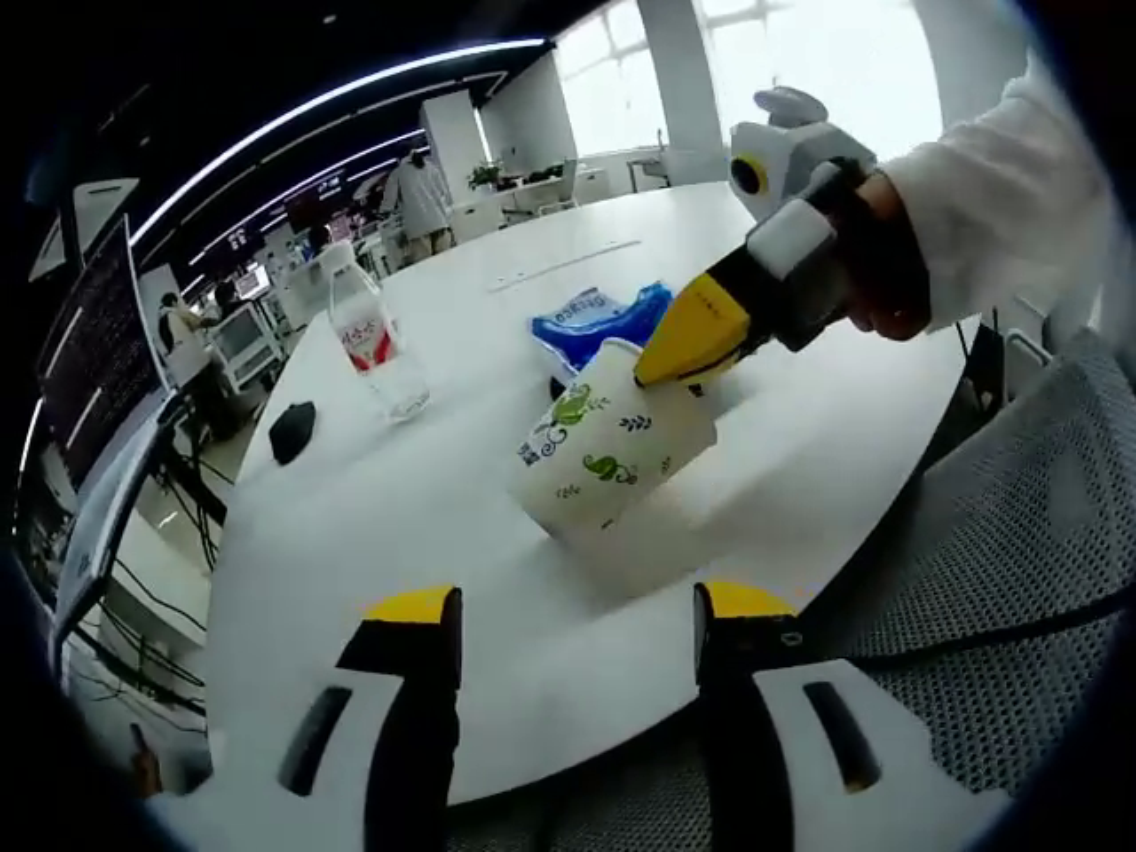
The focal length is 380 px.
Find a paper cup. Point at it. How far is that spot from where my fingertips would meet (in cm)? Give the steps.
Where the fingertips would meet: at (572, 568), depth ~ 12.4 cm
Paper cup: at (613, 439), depth ~ 14.7 cm
Forward = object depth - fingertip depth = 14.7 - 12.4 = 2.3 cm
Right of the fingertips ~ 1.6 cm
Down from the fingertips ~ -4.4 cm
Straight-line distance = sqrt(forward**2 + right**2 + down**2) = sqrt(2.3**2 + 1.6**2 + (-4.4)**2) = 5.2 cm
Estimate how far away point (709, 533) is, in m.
0.189
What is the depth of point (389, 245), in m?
2.427
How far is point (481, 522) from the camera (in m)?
0.227
